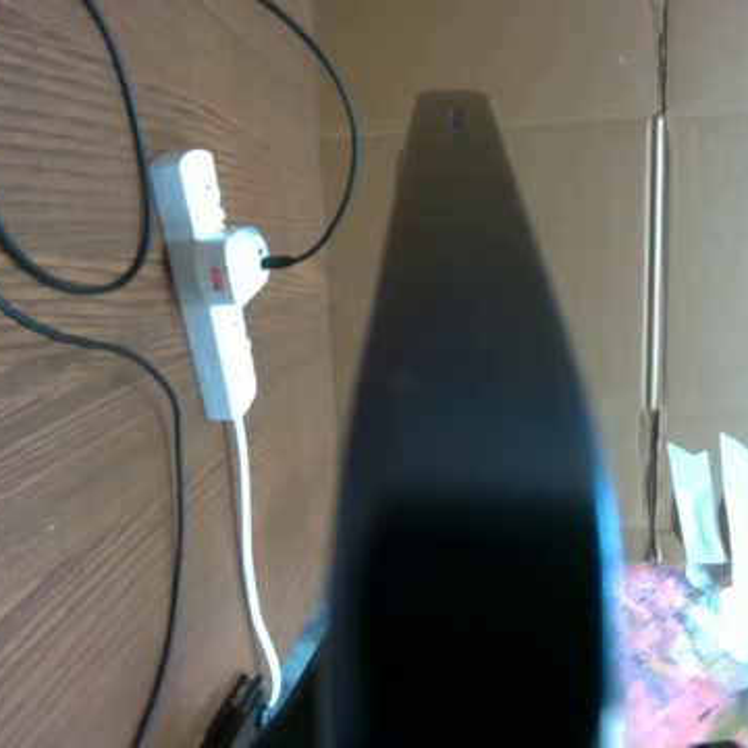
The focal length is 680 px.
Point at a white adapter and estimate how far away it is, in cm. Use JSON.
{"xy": [217, 256], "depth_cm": 46.6}
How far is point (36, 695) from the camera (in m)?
0.335
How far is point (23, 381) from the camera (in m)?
0.332
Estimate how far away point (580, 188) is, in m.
0.871
